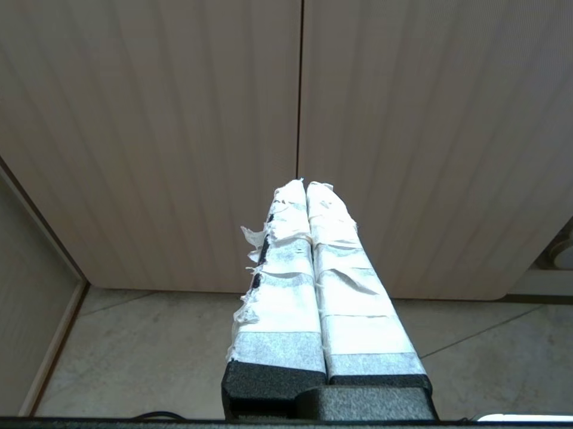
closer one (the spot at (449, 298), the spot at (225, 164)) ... spot at (225, 164)
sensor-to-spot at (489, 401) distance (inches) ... 28.4
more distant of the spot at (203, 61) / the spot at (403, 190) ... spot at (403, 190)
